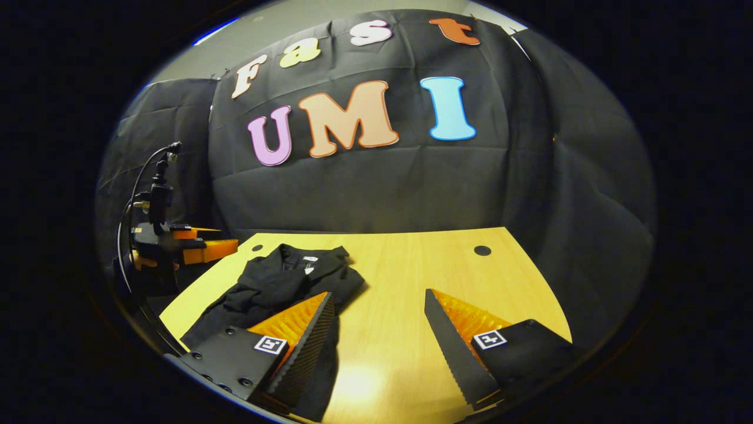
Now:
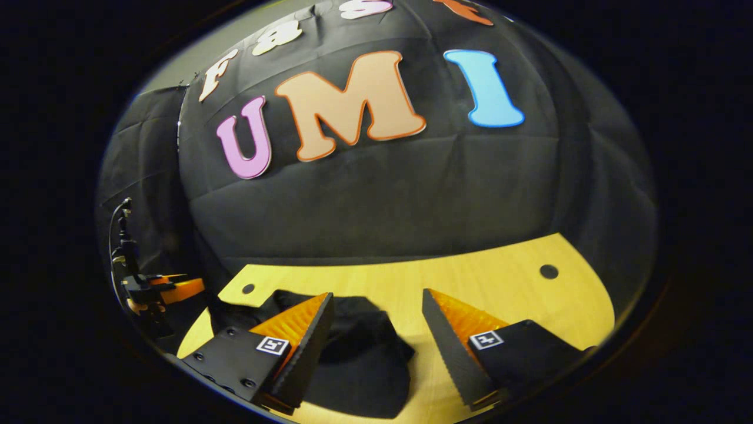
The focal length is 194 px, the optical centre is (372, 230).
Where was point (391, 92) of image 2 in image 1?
[377, 114]
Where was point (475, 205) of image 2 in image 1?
[431, 198]
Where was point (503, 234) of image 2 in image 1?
[455, 222]
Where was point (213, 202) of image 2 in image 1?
[235, 181]
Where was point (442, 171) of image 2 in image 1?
[407, 171]
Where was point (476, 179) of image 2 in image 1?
[432, 178]
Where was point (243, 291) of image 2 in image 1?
[253, 249]
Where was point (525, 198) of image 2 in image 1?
[474, 195]
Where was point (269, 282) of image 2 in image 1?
[274, 243]
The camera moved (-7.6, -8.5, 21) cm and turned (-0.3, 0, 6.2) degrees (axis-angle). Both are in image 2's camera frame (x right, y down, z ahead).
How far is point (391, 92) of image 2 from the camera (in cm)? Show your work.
Same point in image 1: (377, 114)
Lens distortion: too large to triangulate
Depth by eye ≈ 35.4 cm
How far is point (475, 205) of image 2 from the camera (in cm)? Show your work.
Same point in image 1: (431, 198)
Lens distortion: too large to triangulate
Depth by eye ≈ 46.0 cm
